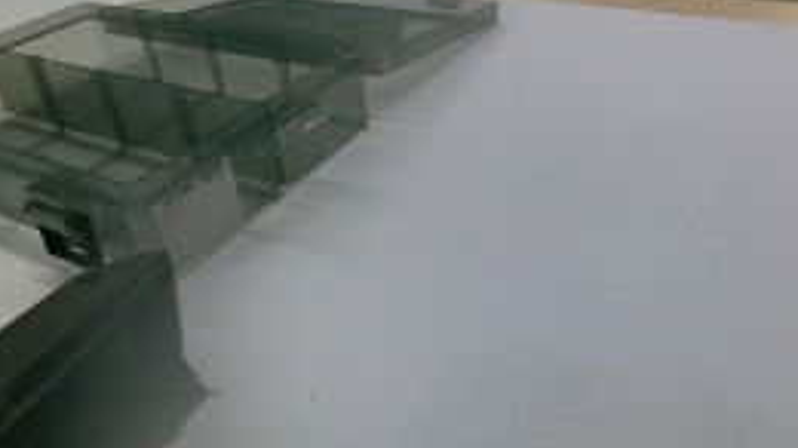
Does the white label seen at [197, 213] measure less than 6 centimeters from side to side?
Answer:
Yes
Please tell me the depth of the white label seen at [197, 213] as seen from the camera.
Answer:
23.2 centimeters
